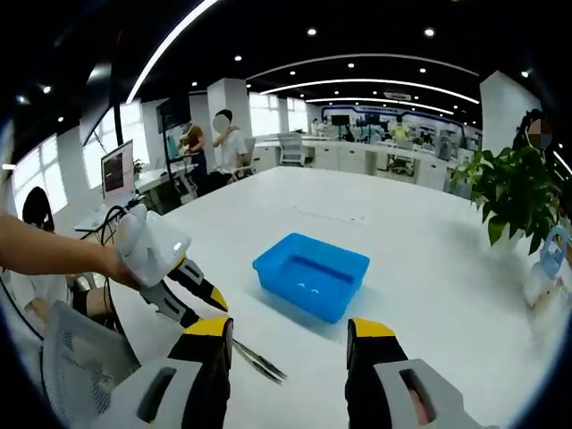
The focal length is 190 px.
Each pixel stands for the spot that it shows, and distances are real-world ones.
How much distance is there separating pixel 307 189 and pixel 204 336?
0.734m

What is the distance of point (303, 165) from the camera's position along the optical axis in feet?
8.989

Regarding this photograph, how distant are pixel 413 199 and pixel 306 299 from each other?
656 millimetres

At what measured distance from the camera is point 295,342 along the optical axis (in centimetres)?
22.9

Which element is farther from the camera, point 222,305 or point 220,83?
point 220,83

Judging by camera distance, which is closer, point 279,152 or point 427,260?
point 427,260

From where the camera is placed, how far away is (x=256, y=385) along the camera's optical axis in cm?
17.1

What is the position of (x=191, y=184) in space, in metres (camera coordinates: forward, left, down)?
(2.055, 1.180, -0.510)

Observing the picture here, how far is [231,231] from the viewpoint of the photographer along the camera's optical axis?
1.668 ft

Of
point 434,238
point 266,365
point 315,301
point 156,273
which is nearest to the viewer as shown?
point 156,273

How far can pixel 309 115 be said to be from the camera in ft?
17.652

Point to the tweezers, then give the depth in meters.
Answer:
(260, 362), 0.202 meters

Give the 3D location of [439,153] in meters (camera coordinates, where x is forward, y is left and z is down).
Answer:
(2.048, -2.317, -1.123)

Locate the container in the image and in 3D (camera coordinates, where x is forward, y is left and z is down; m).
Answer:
[313, 273], at (0.350, -0.047, 0.089)

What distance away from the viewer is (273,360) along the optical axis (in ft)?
0.673

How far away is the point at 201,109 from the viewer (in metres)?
3.449

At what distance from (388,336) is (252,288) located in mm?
284

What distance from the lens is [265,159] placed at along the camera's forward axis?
3035 millimetres

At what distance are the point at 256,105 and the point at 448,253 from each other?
212.05 inches
